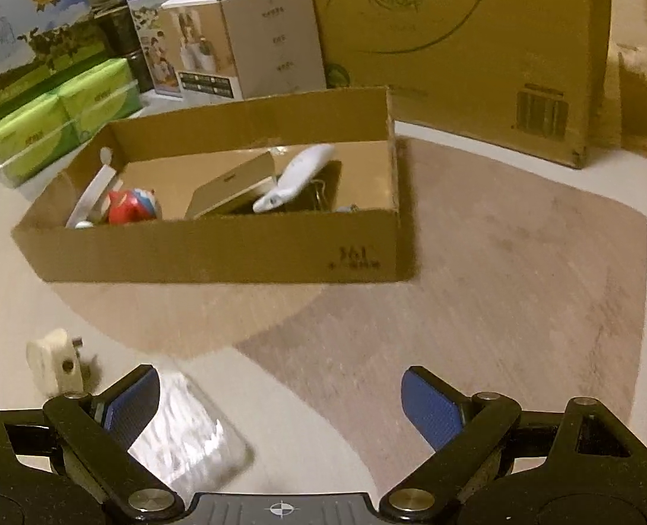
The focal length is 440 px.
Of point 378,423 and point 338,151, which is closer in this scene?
point 378,423

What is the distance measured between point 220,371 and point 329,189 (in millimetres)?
208

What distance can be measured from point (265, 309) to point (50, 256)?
0.205 meters

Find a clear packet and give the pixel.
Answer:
(187, 437)

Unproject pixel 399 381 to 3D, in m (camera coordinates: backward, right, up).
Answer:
(-0.262, 0.047, -0.072)

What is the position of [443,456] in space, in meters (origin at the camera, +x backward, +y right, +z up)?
(-0.071, 0.021, -0.034)

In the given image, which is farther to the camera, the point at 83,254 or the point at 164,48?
the point at 164,48

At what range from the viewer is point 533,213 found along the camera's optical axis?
0.357 m

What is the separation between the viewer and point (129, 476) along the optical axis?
6.0cm

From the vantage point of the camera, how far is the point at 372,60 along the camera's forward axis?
1.552 feet

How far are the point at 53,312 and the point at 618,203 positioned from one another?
1.735 feet

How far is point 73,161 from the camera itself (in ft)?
1.359

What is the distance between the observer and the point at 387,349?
0.281 m

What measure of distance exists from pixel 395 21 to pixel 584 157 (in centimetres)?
24.7

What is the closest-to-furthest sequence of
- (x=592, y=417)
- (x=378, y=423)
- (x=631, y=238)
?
1. (x=592, y=417)
2. (x=378, y=423)
3. (x=631, y=238)

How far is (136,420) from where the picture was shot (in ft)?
0.330

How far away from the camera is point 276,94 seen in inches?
18.92

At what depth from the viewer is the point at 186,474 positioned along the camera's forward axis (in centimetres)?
20.5
